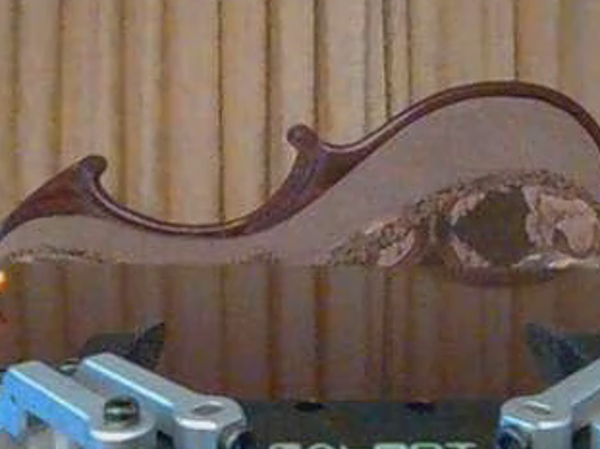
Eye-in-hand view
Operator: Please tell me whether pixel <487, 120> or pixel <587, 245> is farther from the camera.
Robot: Pixel <487, 120>, I'd say.
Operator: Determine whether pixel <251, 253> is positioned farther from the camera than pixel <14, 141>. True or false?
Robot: False.
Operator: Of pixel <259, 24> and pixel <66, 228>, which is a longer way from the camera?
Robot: Pixel <259, 24> is further away.
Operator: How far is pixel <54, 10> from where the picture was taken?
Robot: Close to 2.48 m.
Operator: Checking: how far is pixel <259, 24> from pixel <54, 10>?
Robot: 0.69 m or so.
